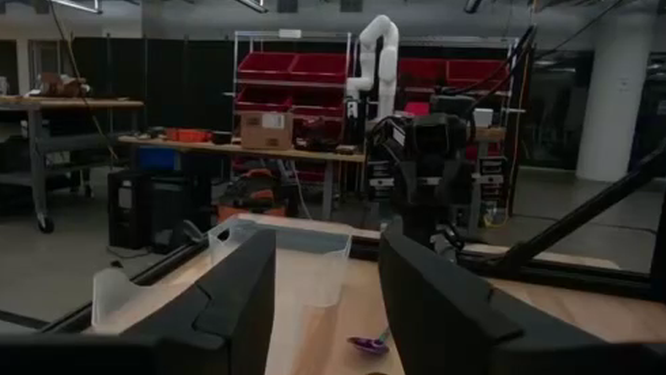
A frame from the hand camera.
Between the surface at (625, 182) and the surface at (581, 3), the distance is 18 ft.
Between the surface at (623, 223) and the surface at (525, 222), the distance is 3 ft.
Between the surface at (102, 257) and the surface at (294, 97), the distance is 7 ft.
